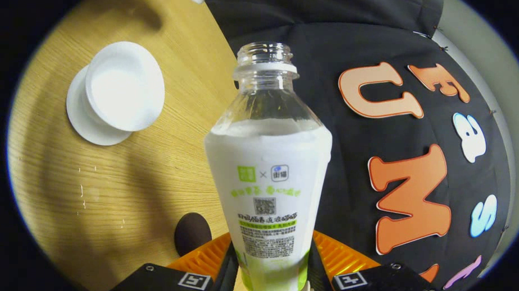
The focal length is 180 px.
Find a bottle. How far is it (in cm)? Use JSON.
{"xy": [268, 139], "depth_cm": 6.5}
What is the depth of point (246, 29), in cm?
59.6
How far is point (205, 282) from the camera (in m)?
0.059
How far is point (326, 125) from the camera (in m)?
0.523
